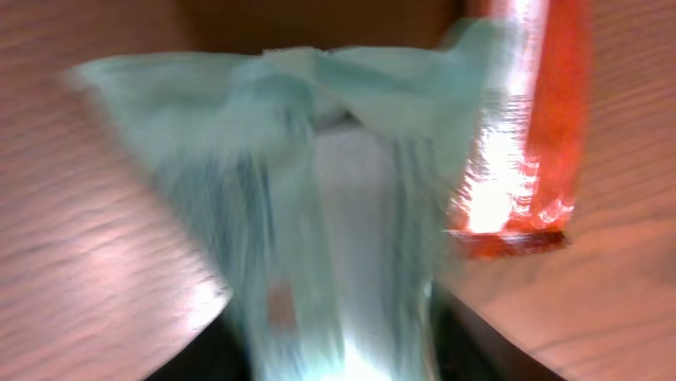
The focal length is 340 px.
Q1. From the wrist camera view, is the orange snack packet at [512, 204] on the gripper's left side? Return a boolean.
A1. false

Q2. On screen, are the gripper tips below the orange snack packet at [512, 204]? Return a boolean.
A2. true

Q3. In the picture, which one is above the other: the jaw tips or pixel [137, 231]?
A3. pixel [137, 231]

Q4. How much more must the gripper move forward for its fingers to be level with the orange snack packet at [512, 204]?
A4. 1.8 in

